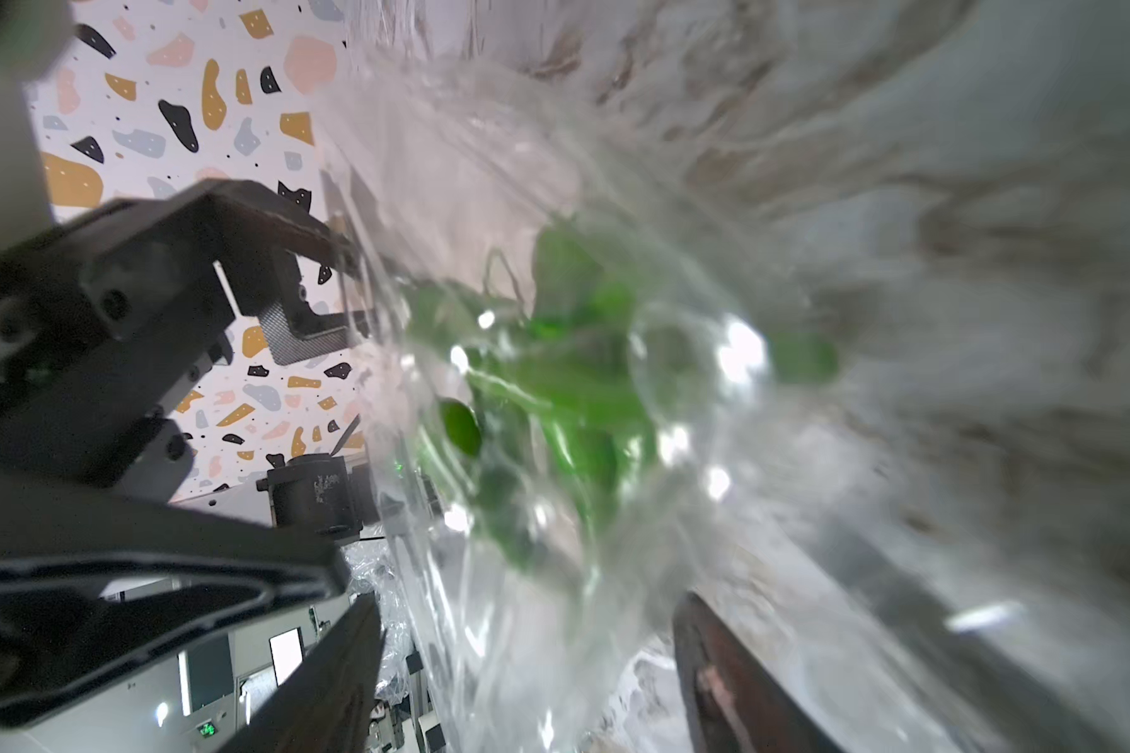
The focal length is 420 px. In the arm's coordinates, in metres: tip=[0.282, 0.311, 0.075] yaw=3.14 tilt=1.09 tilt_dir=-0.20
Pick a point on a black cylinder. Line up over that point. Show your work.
Black cylinder: at (313, 486)
Going straight down, the gripper lands at: (709, 537)
Offset right in the picture ≈ -0.377 m
Offset up in the picture ≈ -0.153 m (measured in the arm's xy plane; from this camera angle, the point appears above the landing spot)
Picture right, in the arm's axes = (cos(yaw), sin(yaw)) = (cos(3.14), sin(3.14)) = (-1.000, 0.002)
Picture up, in the arm's axes = (-sin(yaw), cos(yaw)) = (-0.002, -1.000)
Move = offset right × picture right + offset up × picture up = -0.377 × (-1.000, 0.002) + (-0.153) × (-0.002, -1.000) = (0.377, 0.152) m
Target = tip + move = (0.282, 0.311) + (0.377, 0.152) = (0.659, 0.463) m
Distance to move = √(0.377² + 0.152²) = 0.406 m
Lined up to begin with (within 0.02 m)? 0.406 ≥ 0.02, so no
